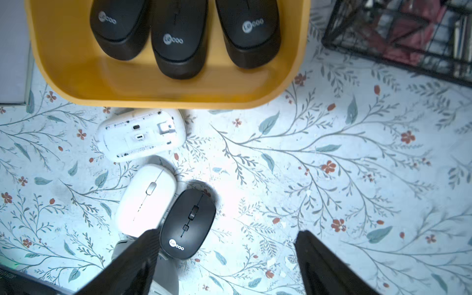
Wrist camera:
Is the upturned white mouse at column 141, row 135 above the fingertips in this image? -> Yes.
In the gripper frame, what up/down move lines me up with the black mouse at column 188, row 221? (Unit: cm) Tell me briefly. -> Move 9.0 centimeters down.
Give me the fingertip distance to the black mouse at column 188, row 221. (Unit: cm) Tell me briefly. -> Something like 13.5 centimeters.
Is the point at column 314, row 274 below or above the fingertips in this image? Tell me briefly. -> In the image, the point at column 314, row 274 is below the fingertips.
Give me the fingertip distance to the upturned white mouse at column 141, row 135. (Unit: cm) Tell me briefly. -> Something like 16.2 centimeters.
